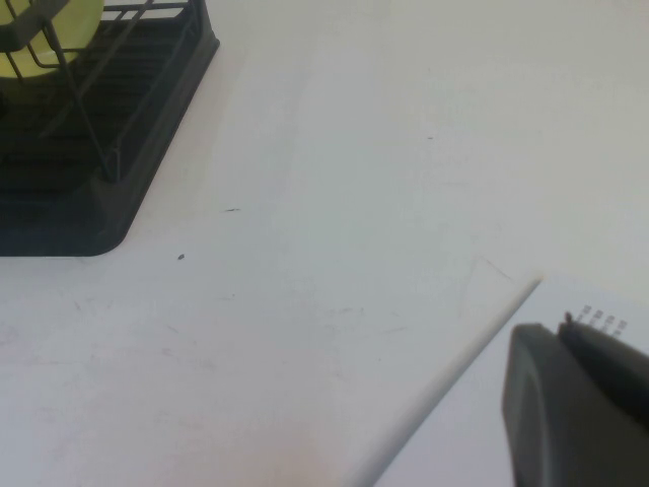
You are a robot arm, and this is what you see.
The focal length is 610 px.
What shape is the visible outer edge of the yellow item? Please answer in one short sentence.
The visible outer edge of the yellow item is curved.
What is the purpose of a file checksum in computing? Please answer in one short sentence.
A checksum is used to detect whether a file's data has been altered or corrupted.
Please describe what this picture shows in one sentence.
The picture shows a pale, lightly marked surface with a black rack holding a yellow item at the upper left, a flat white object at the lower right, and part of a dark gripper in front of it.
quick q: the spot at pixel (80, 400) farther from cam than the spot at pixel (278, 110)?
No
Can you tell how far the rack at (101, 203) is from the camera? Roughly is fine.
About 335 millimeters
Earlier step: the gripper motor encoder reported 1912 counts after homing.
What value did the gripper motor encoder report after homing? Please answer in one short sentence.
The gripper motor encoder reported 1912 counts.
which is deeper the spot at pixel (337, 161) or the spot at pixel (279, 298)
The spot at pixel (337, 161)
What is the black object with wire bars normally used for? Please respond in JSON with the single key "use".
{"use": "holding dishes while they drain and dry"}
